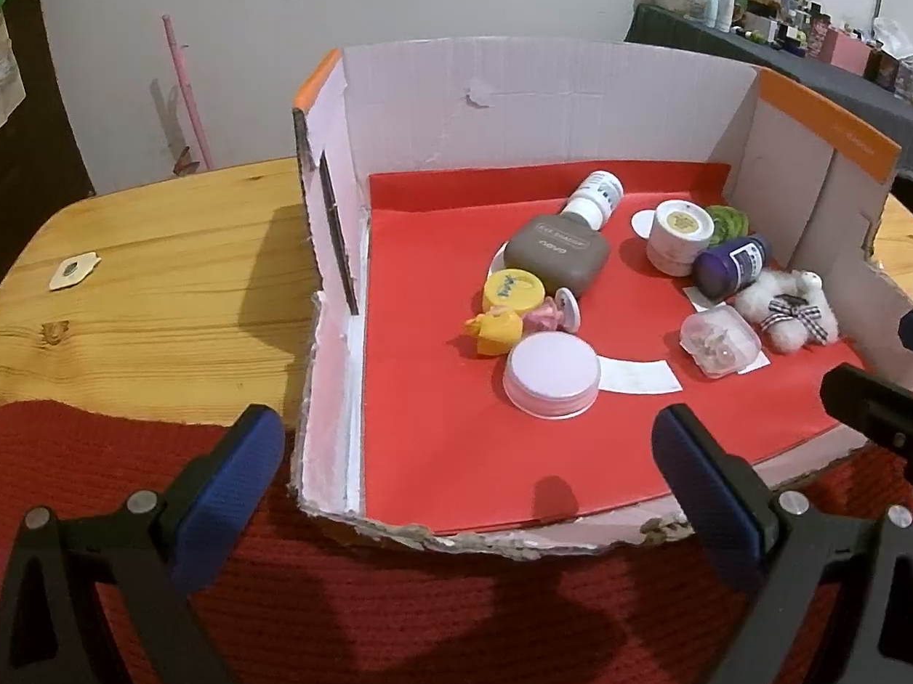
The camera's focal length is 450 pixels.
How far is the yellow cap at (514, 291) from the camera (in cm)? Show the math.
Real size ~ 2.9 cm
Edges: (483, 288), (544, 295)
Apparent size = sqrt((544 - 483)**2 + (295 - 288)**2) = 61 px
Distance = focal length * real size / apparent size = 450 * 2.9 / 61 = 21.4 cm
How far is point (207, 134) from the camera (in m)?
1.141
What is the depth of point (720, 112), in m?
0.257
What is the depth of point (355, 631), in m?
0.110
